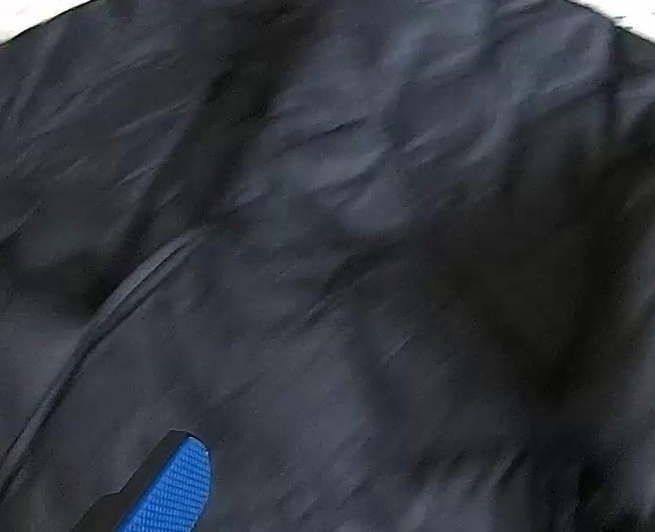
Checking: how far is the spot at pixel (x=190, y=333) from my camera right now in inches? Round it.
approximately 9 inches
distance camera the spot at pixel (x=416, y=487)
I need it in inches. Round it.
approximately 7 inches
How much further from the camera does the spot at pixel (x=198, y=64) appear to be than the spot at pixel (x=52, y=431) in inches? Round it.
approximately 3 inches
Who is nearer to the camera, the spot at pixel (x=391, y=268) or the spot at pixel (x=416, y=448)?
the spot at pixel (x=416, y=448)
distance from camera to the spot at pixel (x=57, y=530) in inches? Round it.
approximately 7 inches
